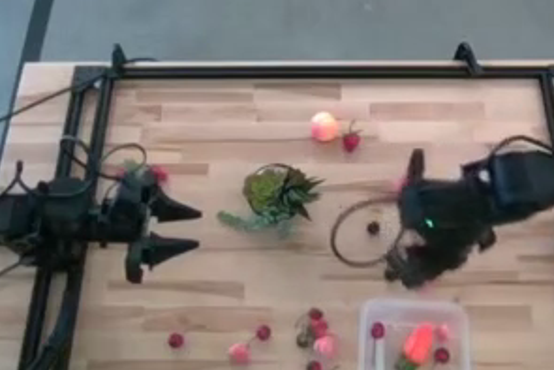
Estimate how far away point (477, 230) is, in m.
0.76
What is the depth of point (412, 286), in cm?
76.5
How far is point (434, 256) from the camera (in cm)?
82.5
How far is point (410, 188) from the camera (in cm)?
73.4
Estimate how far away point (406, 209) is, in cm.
73.8
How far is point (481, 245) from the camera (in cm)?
84.9
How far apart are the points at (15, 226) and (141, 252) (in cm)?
18.7
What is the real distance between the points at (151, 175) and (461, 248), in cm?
48.7
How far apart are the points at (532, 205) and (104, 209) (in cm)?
59.2
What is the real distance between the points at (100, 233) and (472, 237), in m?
0.52
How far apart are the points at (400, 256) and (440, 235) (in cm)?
6.2
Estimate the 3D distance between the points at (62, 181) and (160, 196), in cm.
15.6
